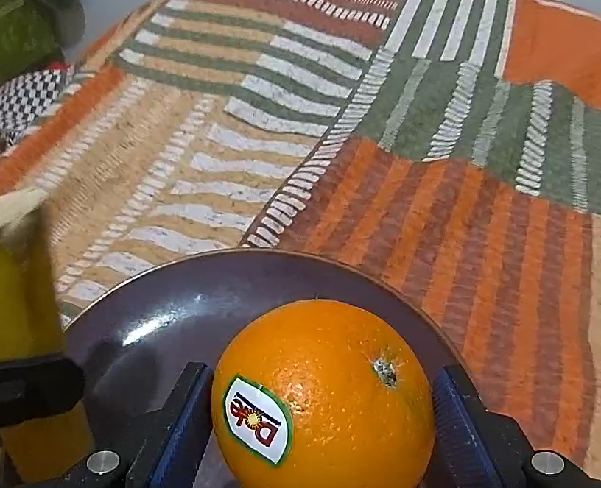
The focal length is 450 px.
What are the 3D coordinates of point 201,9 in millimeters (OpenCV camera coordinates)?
(-90, -210, 364)

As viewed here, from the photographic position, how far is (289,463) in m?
0.089

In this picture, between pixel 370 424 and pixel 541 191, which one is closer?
pixel 370 424

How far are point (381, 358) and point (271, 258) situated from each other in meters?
0.111

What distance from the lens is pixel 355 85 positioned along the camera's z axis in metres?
0.332

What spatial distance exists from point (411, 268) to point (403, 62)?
19.9cm

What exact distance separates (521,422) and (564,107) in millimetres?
253

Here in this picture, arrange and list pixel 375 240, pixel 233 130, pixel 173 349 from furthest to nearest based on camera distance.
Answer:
pixel 233 130 > pixel 375 240 > pixel 173 349

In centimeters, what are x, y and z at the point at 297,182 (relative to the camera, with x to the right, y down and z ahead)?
(-0.2, -3.5, 26.1)

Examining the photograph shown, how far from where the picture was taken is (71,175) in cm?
27.4

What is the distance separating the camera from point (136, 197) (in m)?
0.285

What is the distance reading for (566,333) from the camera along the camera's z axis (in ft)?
0.633

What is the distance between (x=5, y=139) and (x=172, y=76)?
52.7 centimetres

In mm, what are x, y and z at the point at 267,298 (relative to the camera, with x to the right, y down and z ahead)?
(-14, 24, 197)

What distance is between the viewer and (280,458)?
8.9 centimetres

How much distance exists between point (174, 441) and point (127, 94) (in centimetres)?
30.9

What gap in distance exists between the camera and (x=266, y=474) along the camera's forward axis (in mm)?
91

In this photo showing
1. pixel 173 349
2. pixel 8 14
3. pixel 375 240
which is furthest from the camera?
pixel 8 14

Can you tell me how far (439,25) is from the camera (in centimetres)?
36.7

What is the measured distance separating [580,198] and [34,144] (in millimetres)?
367

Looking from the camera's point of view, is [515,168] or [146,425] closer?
[146,425]

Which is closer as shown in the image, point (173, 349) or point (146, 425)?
point (146, 425)

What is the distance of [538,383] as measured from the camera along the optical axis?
17.4cm
